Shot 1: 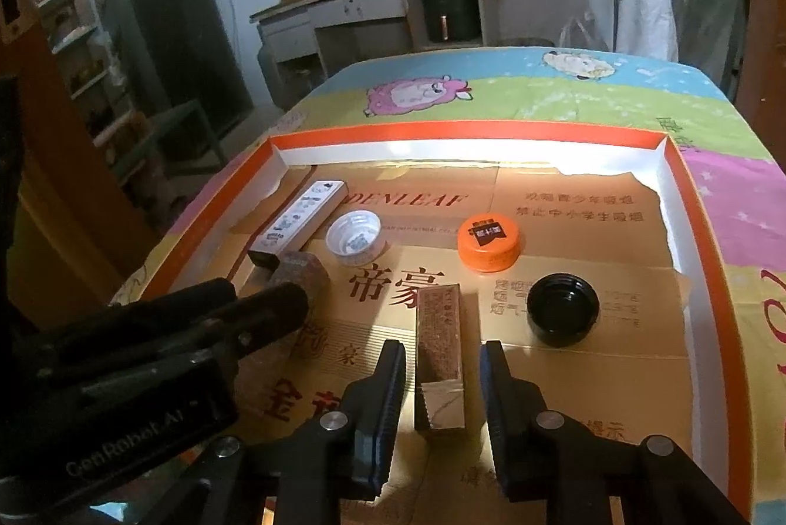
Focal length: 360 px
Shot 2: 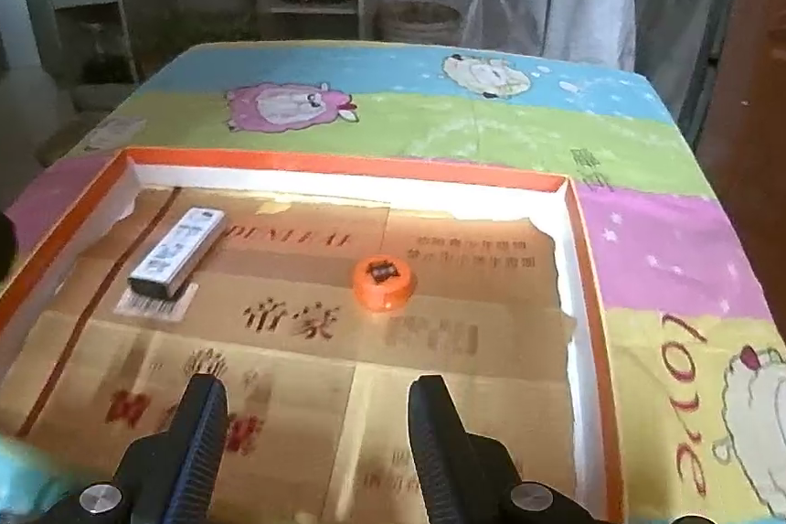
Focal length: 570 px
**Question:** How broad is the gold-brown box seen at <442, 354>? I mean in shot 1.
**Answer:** The breadth of the gold-brown box seen at <442, 354> is about 1.6 cm.

